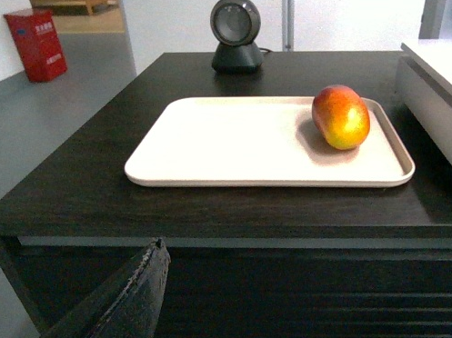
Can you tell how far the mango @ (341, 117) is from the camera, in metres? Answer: Roughly 0.403m.
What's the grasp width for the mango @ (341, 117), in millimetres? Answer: I'd estimate 60mm.
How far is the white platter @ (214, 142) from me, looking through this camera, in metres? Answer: It's about 0.454m away.
